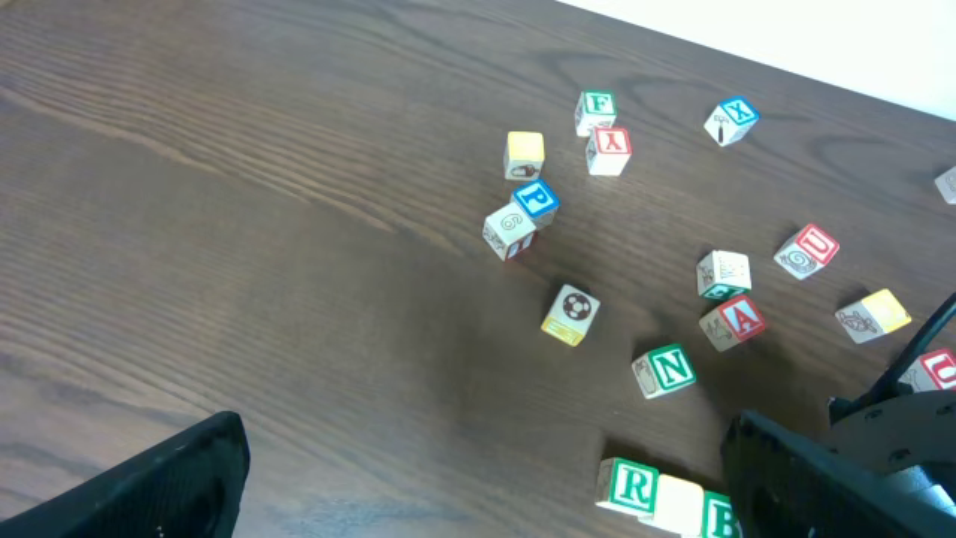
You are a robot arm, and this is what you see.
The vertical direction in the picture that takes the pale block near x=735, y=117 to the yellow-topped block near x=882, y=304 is down.
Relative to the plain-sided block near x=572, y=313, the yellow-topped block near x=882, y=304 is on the right in the image.
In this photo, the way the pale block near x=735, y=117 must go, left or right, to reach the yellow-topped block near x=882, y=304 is right.
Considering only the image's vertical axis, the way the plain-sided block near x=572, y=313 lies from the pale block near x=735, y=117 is down.
